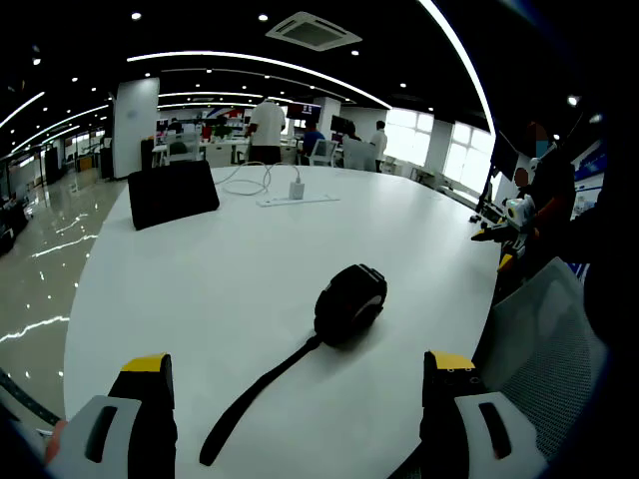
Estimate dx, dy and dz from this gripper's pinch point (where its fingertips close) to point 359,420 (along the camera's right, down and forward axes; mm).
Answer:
(48, 105, 39)

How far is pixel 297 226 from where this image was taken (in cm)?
49.0

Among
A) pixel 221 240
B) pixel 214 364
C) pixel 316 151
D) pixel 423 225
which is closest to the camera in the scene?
pixel 214 364

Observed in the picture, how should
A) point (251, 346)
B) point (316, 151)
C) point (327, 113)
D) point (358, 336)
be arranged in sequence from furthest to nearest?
point (327, 113), point (316, 151), point (358, 336), point (251, 346)

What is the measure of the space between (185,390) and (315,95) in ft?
24.848

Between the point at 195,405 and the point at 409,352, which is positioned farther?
the point at 409,352

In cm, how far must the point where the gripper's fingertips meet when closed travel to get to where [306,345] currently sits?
11.6

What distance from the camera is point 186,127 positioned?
168.89 inches

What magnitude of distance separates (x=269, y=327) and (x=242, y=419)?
11.8cm

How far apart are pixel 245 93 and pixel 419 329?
714.7 cm

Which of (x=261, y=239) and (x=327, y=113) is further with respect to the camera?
(x=327, y=113)

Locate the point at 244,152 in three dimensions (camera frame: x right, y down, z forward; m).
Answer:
(-1.022, -1.624, 3.057)

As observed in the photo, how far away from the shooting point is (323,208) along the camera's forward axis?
2.071 ft

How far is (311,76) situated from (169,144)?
400.8cm

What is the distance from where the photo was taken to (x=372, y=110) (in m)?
5.492

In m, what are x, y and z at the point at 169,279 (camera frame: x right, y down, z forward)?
(-0.210, 0.041, 0.273)

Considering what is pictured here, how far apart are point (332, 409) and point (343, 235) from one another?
1.250 ft

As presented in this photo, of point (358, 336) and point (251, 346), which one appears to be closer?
point (251, 346)

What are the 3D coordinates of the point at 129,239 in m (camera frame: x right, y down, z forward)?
(-0.376, -0.027, 0.332)

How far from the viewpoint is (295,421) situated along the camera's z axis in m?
0.150

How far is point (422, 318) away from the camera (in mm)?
286

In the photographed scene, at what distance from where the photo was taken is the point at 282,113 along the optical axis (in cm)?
274.2

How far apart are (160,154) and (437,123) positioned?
20.719 feet

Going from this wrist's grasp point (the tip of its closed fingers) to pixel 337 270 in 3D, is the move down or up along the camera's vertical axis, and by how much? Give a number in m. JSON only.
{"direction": "up", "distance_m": 0.027}

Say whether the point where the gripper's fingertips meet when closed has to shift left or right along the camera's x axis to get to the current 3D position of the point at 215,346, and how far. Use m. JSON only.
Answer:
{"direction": "left", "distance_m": 0.106}

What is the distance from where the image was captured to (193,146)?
2348 mm

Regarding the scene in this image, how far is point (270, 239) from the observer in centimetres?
41.8
